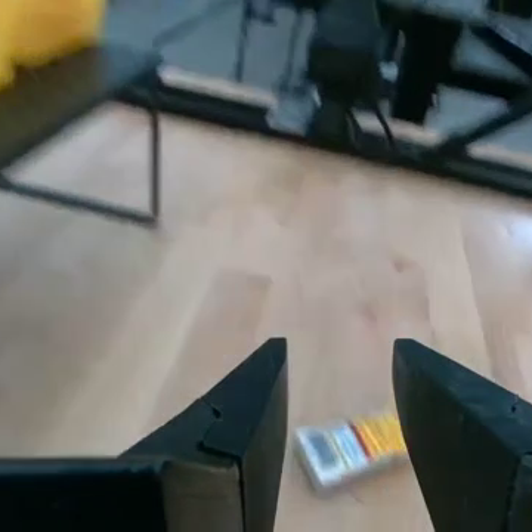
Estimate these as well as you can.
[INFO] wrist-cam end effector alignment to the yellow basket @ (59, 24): Left: 16.2 cm, then up: 10.0 cm
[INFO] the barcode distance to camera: 28.0 cm
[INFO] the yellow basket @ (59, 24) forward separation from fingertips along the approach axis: 23.9 cm
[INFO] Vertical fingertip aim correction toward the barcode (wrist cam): Down
